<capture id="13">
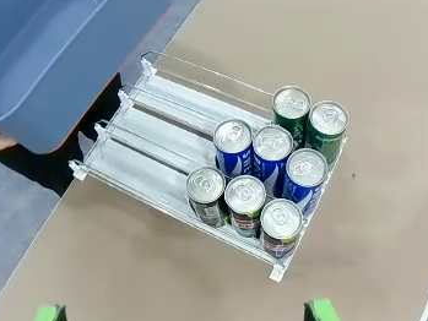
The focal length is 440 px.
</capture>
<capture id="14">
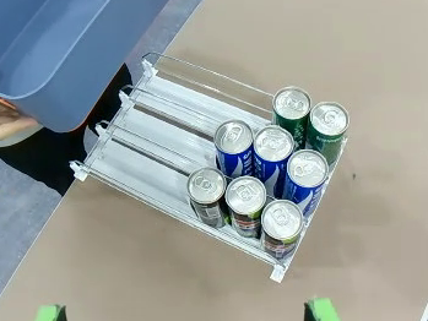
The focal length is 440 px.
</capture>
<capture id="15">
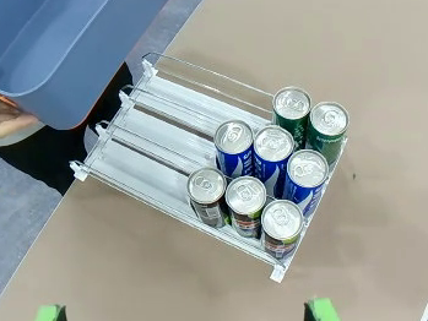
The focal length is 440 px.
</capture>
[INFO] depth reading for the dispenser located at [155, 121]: 75 cm
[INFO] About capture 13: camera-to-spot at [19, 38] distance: 57 cm
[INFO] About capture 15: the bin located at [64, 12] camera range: 56 cm
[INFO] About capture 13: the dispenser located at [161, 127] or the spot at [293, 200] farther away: the dispenser located at [161, 127]
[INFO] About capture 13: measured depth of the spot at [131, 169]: 71 cm
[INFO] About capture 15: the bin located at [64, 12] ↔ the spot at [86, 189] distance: 29 cm
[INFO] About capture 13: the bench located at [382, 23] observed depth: 80 cm
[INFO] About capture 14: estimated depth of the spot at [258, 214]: 55 cm
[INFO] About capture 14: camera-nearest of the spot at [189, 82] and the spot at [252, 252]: the spot at [252, 252]
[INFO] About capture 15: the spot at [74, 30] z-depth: 54 cm
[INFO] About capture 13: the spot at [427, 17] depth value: 80 cm
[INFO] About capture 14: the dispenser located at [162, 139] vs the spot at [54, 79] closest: the spot at [54, 79]
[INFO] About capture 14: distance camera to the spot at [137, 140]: 73 cm
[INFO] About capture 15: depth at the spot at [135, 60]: 197 cm
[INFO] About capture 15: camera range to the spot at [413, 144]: 69 cm
